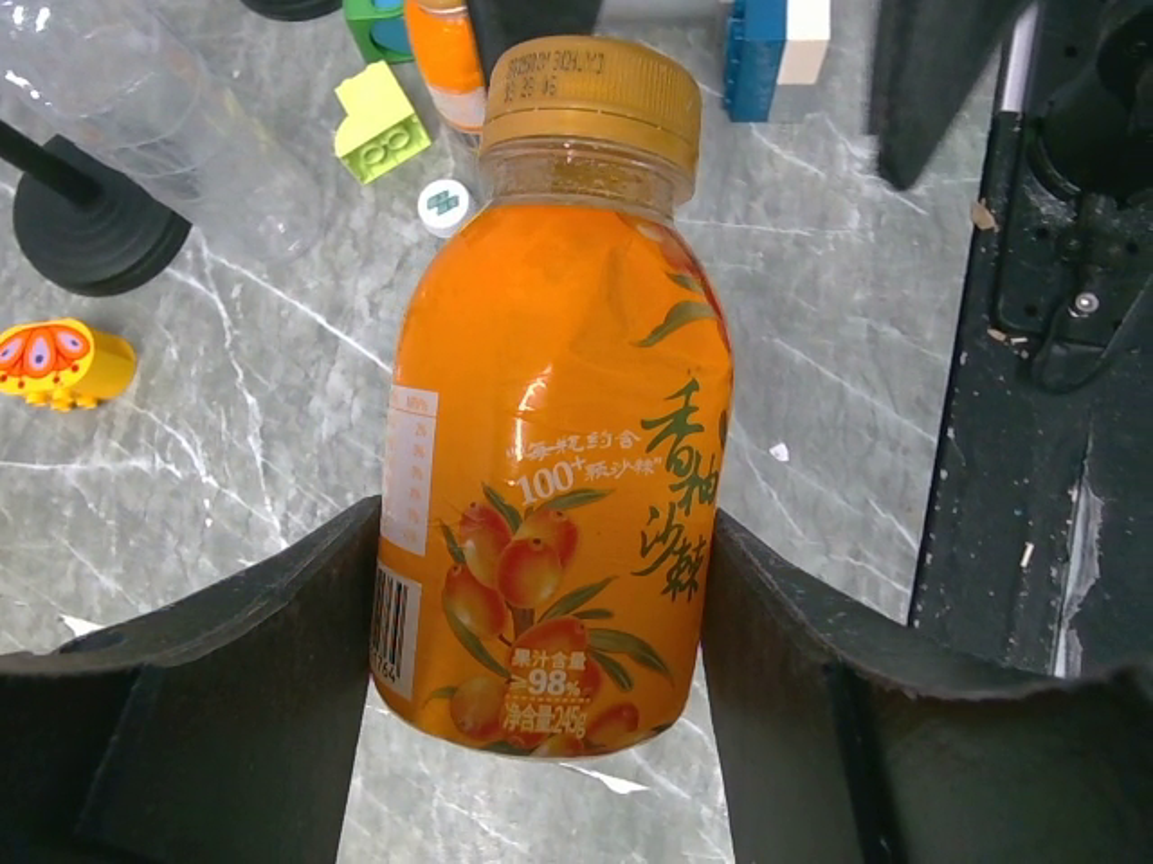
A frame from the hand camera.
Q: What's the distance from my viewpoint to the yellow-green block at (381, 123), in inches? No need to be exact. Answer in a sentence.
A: The yellow-green block at (381, 123) sits 15 inches from the camera.
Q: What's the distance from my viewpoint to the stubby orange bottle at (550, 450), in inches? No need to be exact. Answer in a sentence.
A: The stubby orange bottle at (550, 450) sits 4 inches from the camera.
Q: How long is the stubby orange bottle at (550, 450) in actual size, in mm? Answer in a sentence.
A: Based on the photo, the length of the stubby orange bottle at (550, 450) is estimated at 114 millimetres.
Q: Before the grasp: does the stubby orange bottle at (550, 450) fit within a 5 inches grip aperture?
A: yes
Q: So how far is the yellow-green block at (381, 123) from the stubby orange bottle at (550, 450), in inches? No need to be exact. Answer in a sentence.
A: The estimated distance from the stubby orange bottle at (550, 450) to the yellow-green block at (381, 123) is 13 inches.
